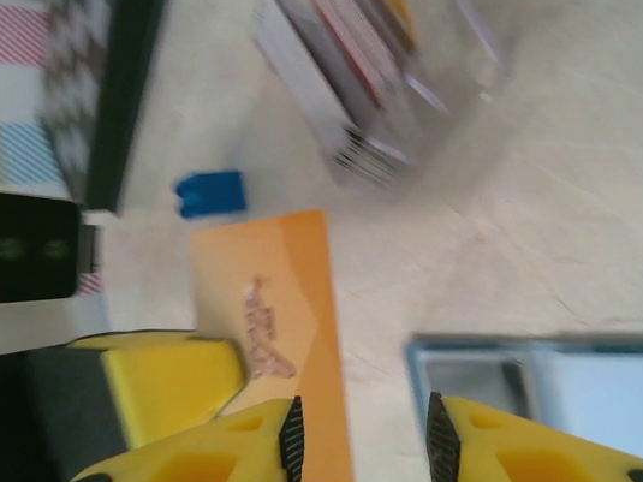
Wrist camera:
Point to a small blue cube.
209,192
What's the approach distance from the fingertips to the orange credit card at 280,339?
0.051 m
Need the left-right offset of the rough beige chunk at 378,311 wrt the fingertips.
rough beige chunk not found
